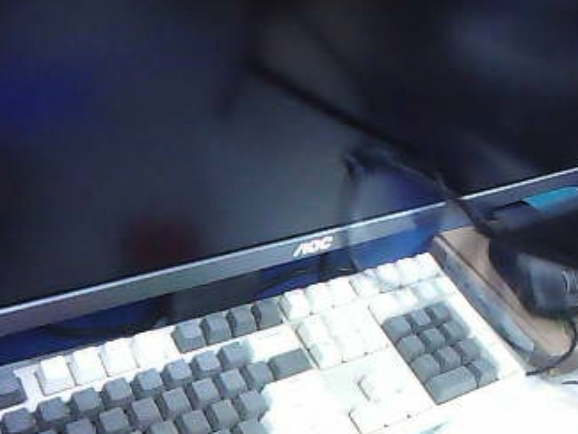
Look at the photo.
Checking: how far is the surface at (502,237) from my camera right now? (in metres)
about 0.323 m
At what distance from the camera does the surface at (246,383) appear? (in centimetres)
about 53.0 cm
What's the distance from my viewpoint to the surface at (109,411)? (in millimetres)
about 496 mm
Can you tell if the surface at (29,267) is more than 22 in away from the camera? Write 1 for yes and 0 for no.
0
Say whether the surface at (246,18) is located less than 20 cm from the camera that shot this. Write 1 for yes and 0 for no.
0
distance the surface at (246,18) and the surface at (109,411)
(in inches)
about 10.5 in
